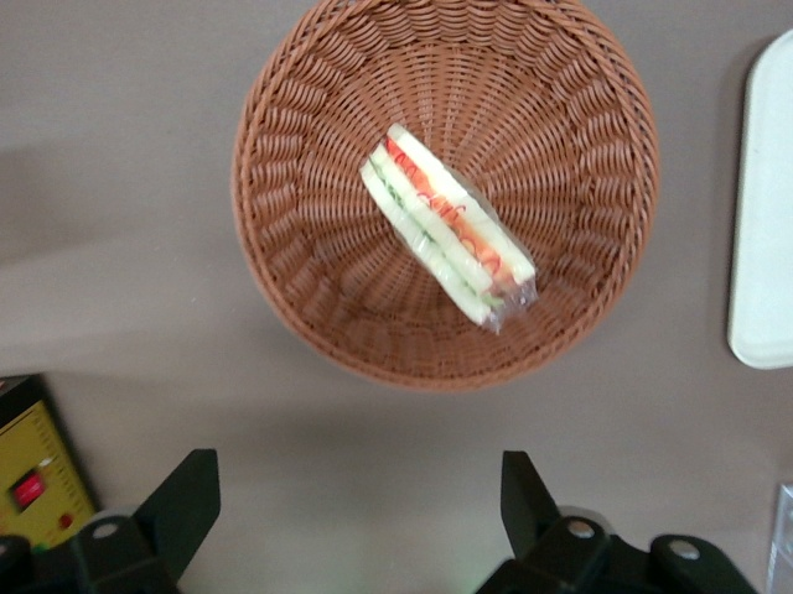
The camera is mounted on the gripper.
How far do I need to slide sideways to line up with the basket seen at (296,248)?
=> 6.8 centimetres left.
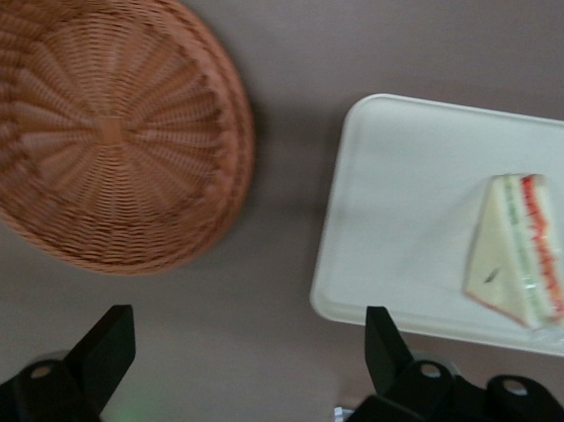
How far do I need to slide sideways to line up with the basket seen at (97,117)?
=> 17.5 centimetres left.
